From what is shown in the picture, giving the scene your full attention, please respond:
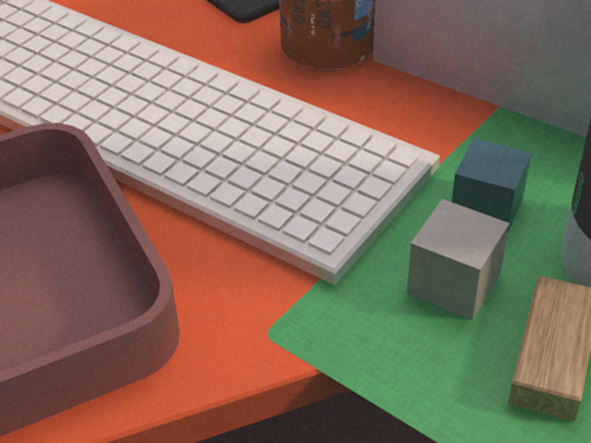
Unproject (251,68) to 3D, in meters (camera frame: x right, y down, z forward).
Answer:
(-0.034, -0.118, 0.770)

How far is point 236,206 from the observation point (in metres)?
0.632

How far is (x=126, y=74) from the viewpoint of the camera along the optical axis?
0.743 meters

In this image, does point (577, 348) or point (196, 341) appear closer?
point (577, 348)

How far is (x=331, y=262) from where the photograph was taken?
598 millimetres

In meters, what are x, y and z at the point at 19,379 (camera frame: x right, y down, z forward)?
(-0.141, 0.081, 0.511)

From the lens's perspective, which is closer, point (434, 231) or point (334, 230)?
point (434, 231)

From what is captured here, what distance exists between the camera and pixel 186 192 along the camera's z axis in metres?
0.647

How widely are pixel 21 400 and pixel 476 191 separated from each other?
11.63 inches

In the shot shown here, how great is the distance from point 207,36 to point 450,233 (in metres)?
0.321

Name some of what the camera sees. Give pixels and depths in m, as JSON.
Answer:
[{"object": "block", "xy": [554, 350], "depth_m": 0.538}, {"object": "keyboard", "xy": [209, 137], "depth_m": 0.682}]

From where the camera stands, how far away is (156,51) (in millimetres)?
760

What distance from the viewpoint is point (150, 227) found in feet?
2.114

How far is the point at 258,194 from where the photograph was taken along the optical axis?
25.22 inches

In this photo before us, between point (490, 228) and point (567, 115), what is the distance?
0.165 meters

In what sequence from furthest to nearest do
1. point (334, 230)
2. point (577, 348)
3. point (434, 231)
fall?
point (334, 230) → point (434, 231) → point (577, 348)

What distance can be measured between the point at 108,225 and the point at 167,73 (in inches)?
5.90

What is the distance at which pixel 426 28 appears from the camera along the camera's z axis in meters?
0.725
